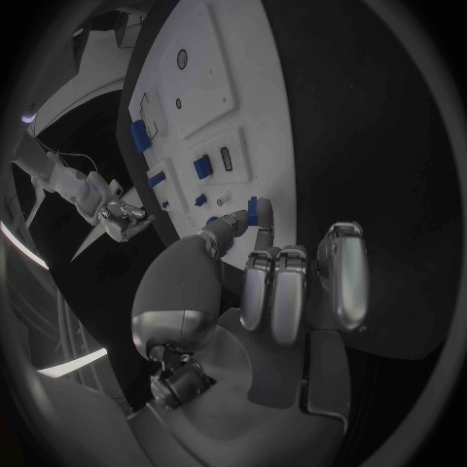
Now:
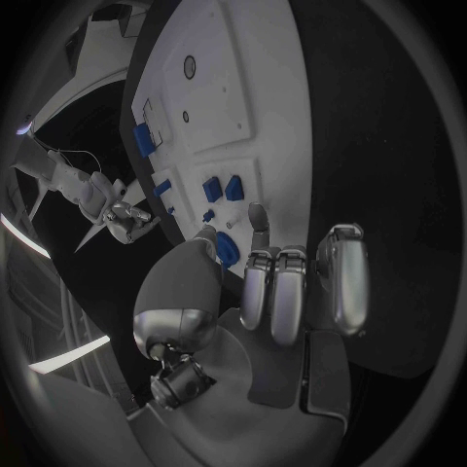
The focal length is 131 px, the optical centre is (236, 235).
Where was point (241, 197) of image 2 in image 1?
[229, 168]
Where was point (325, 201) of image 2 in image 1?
[308, 157]
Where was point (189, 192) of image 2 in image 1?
[182, 181]
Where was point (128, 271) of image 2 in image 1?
[125, 280]
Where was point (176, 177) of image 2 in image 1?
[170, 168]
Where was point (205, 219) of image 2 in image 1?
[197, 203]
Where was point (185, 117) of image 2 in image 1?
[178, 104]
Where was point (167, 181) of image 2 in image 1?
[161, 173]
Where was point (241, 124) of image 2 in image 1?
[226, 97]
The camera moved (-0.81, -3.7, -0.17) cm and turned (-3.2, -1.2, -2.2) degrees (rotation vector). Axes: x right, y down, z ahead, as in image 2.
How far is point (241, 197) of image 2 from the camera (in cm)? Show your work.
In image 1: (229, 168)
Lens distortion: too large to triangulate
Depth by eye: about 14.1 cm
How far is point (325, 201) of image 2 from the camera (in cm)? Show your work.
In image 1: (308, 157)
Lens distortion: too large to triangulate
Depth by eye: about 9.9 cm
